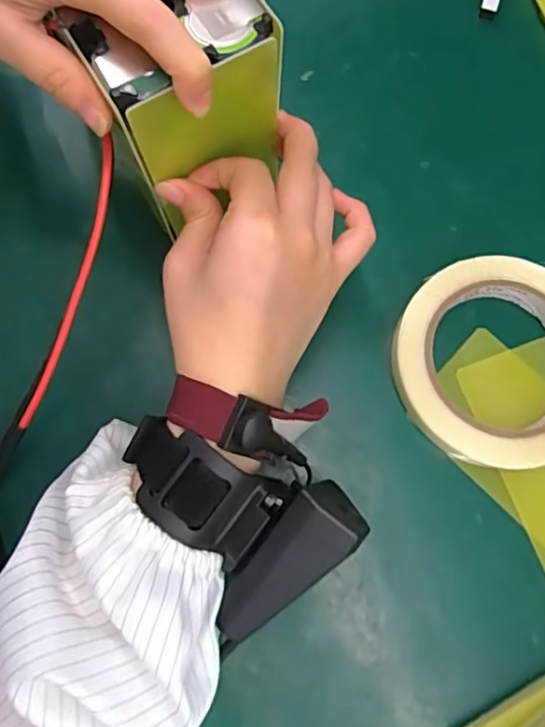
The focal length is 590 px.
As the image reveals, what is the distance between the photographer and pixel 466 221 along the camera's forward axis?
349mm

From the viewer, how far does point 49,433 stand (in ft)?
1.071

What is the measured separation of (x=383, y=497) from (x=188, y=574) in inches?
4.55

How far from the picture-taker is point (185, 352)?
256 millimetres

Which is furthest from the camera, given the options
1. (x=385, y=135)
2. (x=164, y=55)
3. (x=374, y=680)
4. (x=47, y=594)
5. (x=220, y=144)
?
(x=385, y=135)

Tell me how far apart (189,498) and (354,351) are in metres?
0.132

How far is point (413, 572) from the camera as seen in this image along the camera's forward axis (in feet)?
1.044

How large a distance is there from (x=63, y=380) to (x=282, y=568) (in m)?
0.155

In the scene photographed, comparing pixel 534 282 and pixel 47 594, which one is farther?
pixel 534 282

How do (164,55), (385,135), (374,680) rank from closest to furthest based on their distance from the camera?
(164,55) < (374,680) < (385,135)

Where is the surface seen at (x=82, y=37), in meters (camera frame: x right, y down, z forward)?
(-0.075, -0.128, 0.214)

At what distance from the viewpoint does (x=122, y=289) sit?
0.339m

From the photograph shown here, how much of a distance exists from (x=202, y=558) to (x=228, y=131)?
0.610 feet

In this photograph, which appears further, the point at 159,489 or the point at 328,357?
the point at 328,357

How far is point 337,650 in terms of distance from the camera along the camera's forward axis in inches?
12.34

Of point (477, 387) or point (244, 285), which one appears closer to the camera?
point (244, 285)

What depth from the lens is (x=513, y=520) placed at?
326mm

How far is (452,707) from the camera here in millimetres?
311

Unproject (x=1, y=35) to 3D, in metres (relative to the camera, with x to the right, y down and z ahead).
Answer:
(-0.101, -0.123, 0.204)

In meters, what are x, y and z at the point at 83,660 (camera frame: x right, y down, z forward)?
(-0.065, 0.098, 0.227)

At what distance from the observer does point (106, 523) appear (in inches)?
9.77

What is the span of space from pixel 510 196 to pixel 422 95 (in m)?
0.089

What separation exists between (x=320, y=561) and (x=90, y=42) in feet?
0.750
